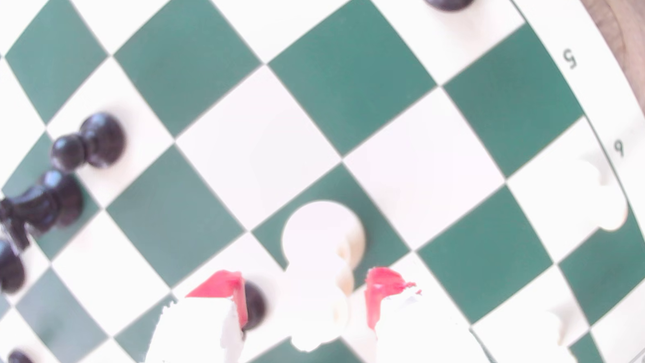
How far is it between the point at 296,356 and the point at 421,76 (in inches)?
4.08

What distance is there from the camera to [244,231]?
6.26 inches

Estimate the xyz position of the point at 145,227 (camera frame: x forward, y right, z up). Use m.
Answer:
(0.160, -0.060, -0.016)

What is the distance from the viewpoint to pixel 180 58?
14.8cm

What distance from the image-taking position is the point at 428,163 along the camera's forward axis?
0.498 ft

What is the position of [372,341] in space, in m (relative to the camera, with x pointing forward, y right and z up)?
(0.166, 0.017, -0.055)

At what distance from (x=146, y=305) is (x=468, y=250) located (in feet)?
0.372

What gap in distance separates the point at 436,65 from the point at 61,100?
0.125m

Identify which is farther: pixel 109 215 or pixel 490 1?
pixel 109 215

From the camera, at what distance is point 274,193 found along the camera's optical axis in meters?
0.156

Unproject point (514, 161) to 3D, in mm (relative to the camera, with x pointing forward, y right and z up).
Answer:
(151, 61, 6)

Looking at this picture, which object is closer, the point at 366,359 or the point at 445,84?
the point at 445,84

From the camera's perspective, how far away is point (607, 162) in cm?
14.9

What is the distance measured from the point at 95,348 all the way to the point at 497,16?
0.191 m

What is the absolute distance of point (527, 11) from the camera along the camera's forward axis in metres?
0.140

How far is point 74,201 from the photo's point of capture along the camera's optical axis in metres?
0.156

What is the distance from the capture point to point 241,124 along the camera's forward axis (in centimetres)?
15.2

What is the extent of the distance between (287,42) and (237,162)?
0.040 m

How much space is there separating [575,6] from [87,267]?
195 mm

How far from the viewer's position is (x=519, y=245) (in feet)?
0.513
